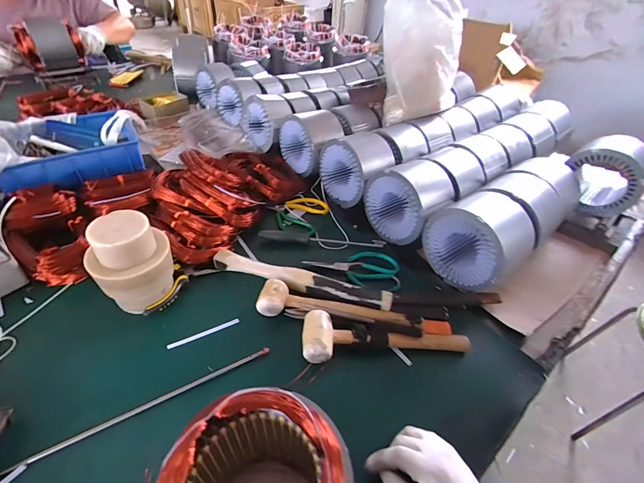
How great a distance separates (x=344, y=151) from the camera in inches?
28.95

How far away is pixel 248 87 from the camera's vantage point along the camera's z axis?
100.2 cm

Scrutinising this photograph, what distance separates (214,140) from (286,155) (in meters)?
0.227

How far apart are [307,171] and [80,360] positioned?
0.601 meters

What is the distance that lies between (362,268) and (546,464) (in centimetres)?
111.9

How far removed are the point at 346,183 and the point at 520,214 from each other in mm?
358

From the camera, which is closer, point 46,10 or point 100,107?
point 100,107

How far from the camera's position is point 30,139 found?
0.789 m

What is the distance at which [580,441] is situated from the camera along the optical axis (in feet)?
3.897

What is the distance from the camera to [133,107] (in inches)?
42.47

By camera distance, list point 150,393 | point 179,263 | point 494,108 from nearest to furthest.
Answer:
point 150,393, point 179,263, point 494,108

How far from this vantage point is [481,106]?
1.111 meters

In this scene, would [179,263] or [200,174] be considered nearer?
[179,263]

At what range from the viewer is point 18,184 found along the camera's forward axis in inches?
27.74

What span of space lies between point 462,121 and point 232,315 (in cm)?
86.9

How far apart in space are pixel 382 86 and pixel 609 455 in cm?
146.0

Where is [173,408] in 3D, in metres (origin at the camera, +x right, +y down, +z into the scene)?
(-0.201, 0.227, 0.451)

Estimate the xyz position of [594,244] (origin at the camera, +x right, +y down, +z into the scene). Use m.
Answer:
(0.634, 0.008, 0.772)

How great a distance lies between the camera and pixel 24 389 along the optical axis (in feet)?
1.462

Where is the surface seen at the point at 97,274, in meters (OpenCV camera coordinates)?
(-0.319, 0.047, 0.472)

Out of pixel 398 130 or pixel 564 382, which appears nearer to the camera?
pixel 398 130

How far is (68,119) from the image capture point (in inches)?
33.82

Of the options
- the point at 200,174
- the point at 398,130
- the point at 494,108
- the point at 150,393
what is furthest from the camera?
the point at 494,108
